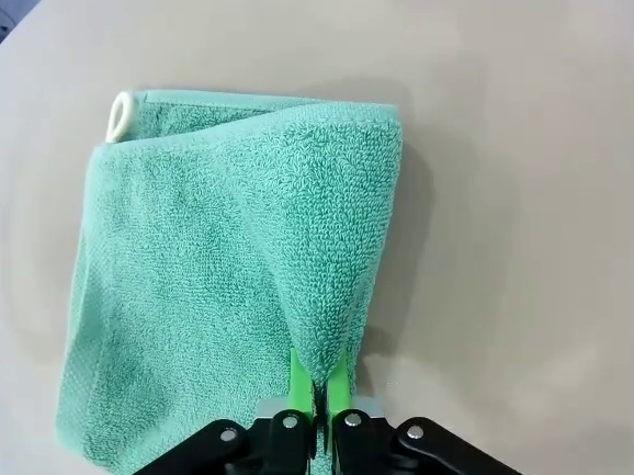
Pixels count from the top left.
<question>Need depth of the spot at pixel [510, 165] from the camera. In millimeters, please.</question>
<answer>Its depth is about 136 mm.</answer>
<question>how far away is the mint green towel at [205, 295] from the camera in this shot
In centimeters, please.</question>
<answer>About 15 cm from the camera.</answer>
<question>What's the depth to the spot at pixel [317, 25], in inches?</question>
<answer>Somewhere near 6 in.</answer>
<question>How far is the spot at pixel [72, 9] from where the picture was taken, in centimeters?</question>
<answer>That's 21 cm.</answer>
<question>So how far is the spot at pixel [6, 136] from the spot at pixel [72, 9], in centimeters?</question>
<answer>Around 13 cm, point to point.</answer>
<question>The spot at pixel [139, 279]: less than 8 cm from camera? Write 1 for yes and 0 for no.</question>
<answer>0</answer>
